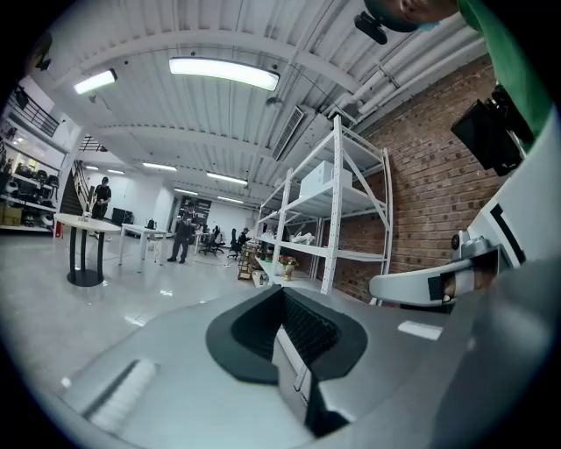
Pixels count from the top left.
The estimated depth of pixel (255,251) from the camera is 2.98 m.
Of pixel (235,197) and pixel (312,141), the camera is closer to pixel (312,141).
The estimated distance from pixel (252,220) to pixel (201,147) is 3.29 m.
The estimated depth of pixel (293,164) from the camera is 2.55 m.
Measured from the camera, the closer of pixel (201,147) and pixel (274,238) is pixel (274,238).
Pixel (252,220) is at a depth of 5.40 m.
